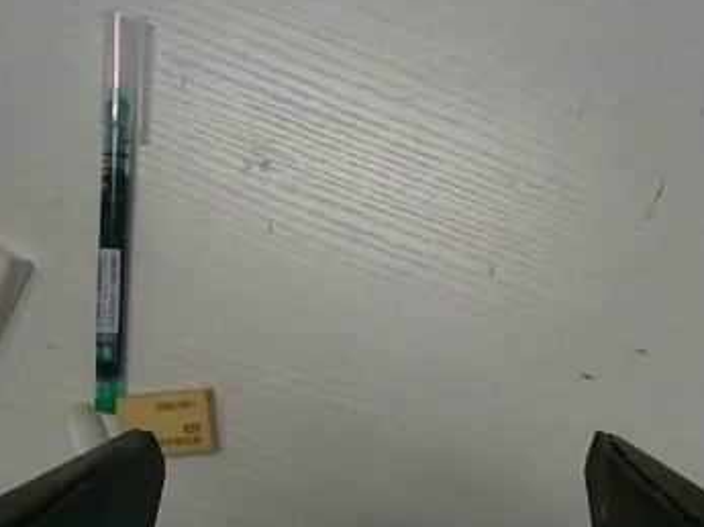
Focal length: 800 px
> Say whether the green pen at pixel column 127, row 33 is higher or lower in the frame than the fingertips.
Higher.
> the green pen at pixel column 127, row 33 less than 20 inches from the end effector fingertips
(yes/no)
Yes.
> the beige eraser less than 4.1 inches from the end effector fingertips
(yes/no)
No.
